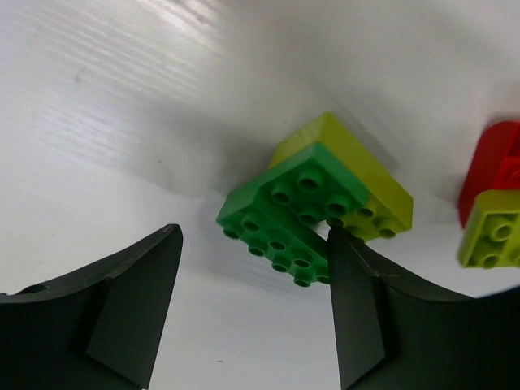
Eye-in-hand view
Compared with the fingertips, the yellow-green brick near [490, 245] sits off to the side by eleven centimetres right.
